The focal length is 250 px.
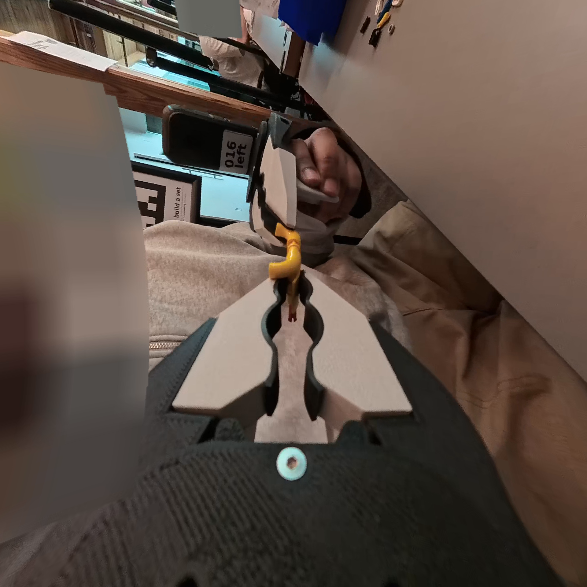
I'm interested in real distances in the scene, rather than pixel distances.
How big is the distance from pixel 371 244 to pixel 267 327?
0.296 m

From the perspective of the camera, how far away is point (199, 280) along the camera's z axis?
1.000ft

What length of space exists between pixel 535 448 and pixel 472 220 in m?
0.168

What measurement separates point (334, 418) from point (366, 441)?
0.049 feet

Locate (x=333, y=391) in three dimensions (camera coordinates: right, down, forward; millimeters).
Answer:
(11, 27, 68)

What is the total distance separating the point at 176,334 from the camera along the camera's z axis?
25.9cm

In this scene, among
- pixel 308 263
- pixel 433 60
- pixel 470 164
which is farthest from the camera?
pixel 308 263

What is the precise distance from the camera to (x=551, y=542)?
0.516 feet

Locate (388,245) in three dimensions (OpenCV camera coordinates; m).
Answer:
(0.126, -0.063, 0.328)

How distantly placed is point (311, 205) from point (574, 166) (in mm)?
172

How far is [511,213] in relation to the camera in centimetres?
15.9

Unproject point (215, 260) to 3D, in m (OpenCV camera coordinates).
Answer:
(-0.100, -0.042, 0.313)

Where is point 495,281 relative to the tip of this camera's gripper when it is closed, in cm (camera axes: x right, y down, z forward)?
(13.6, 0.6, 1.3)

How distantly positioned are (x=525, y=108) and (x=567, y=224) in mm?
82

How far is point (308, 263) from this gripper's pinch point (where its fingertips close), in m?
0.219

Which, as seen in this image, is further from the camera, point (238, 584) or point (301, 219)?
point (301, 219)

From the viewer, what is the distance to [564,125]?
0.449 ft

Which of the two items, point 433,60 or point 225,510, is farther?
point 433,60

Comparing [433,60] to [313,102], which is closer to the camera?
[433,60]

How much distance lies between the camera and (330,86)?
1.406 feet

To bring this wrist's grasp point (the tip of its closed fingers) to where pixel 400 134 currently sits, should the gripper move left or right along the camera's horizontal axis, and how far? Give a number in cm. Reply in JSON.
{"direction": "right", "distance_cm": 11.3}

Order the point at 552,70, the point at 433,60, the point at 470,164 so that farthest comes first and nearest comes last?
the point at 433,60
the point at 470,164
the point at 552,70

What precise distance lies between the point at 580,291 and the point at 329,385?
0.152 metres

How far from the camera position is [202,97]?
1.523m

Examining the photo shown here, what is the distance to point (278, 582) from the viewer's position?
0.037 meters

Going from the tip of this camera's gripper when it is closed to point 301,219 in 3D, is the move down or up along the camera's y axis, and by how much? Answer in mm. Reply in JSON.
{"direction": "up", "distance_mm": 48}

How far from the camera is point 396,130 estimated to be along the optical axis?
265 mm
